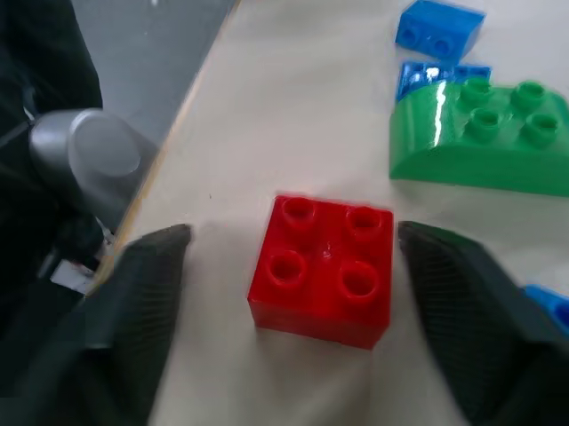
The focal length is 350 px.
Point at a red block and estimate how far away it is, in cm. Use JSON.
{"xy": [324, 272], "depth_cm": 8.1}
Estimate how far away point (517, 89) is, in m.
0.108
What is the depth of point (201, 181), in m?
0.121
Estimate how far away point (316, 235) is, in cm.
8.6
